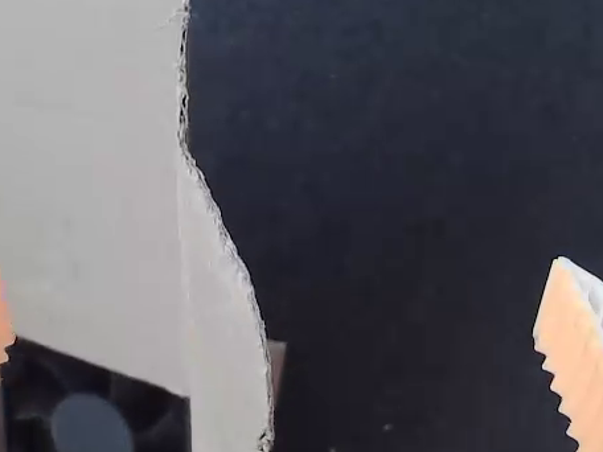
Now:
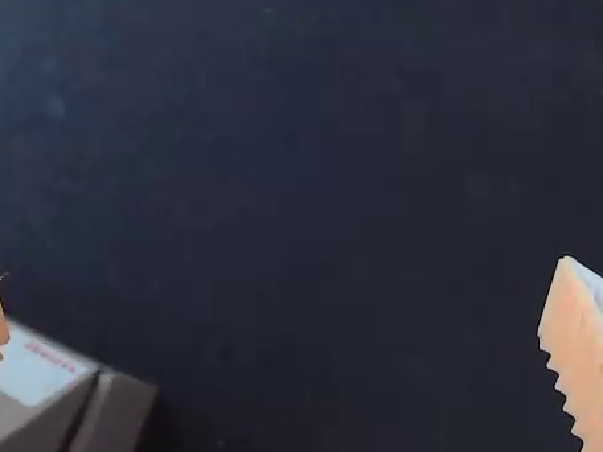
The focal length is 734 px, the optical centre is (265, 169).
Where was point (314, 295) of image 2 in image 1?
[499, 238]
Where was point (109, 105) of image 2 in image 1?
out of view
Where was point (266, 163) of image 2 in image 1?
[426, 52]
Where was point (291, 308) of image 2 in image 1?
[470, 257]
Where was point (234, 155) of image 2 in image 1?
[382, 42]
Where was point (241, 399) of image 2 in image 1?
[406, 379]
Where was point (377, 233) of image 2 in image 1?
[577, 149]
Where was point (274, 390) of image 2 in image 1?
[448, 366]
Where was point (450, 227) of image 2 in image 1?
out of view
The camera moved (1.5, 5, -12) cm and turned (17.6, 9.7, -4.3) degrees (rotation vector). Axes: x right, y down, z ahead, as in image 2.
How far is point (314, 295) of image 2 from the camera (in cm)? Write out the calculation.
Same point in image 1: (499, 238)
Lens distortion: too large to triangulate
Depth ~ 38.7 cm
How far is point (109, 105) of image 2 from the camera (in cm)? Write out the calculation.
Same point in image 1: out of view, so can't triangulate
Depth ~ 43.9 cm
